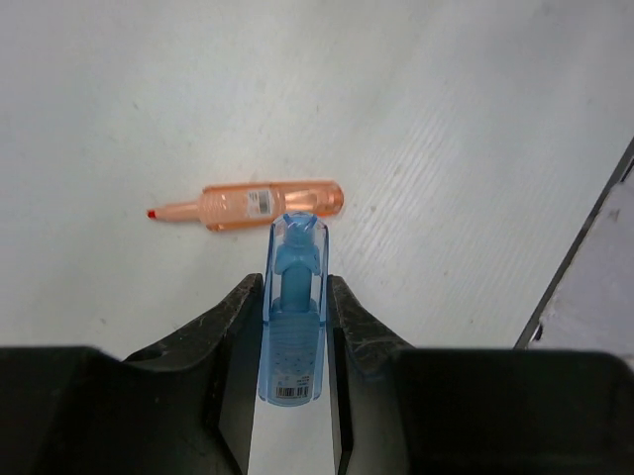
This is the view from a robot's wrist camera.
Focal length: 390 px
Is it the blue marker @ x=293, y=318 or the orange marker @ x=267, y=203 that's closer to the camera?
blue marker

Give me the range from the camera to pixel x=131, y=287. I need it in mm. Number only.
237

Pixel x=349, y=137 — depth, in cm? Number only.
24.7

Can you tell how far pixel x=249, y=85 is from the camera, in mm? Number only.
239

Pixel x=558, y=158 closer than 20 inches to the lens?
yes

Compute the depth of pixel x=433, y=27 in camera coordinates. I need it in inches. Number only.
9.8

